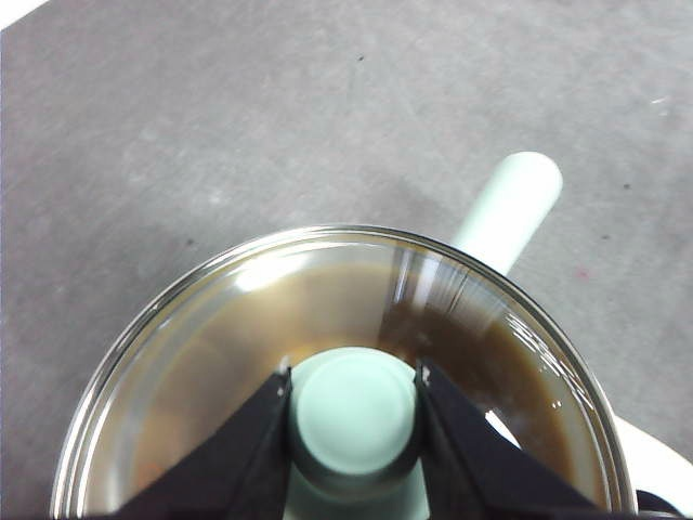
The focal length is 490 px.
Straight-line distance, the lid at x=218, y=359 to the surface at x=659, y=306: 297 millimetres.
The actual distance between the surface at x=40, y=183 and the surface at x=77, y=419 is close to 287 millimetres.
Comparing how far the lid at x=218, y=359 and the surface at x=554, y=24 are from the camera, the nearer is the lid at x=218, y=359.
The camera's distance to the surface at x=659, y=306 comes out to 327 millimetres.
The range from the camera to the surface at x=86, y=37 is 439 millimetres.
